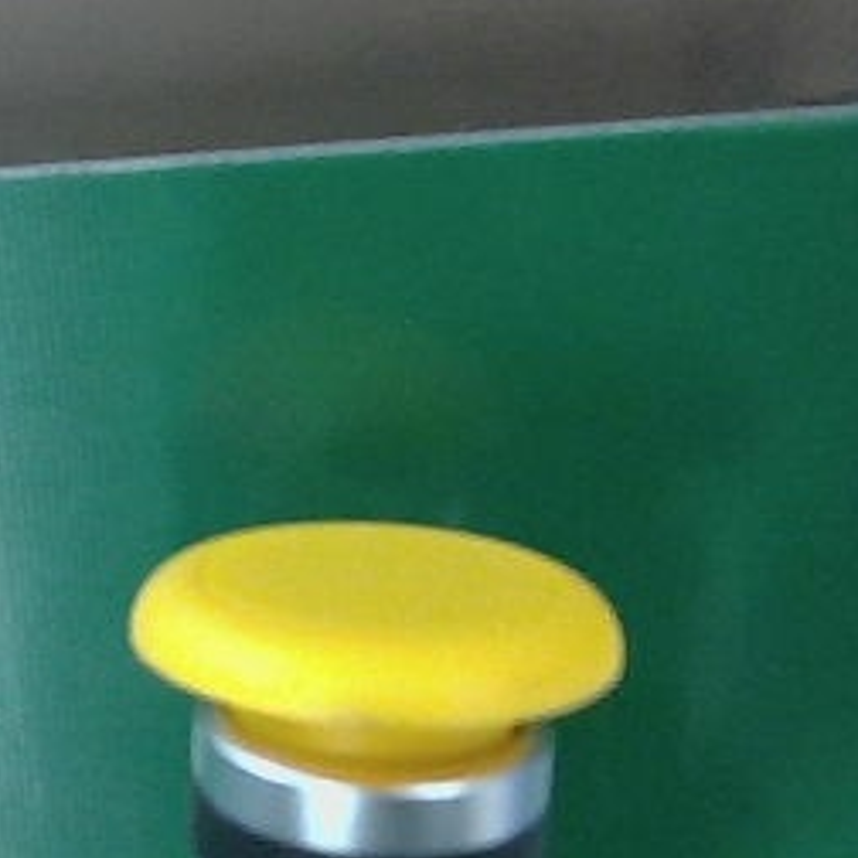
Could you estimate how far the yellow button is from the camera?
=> 128 millimeters
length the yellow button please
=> 41 millimeters
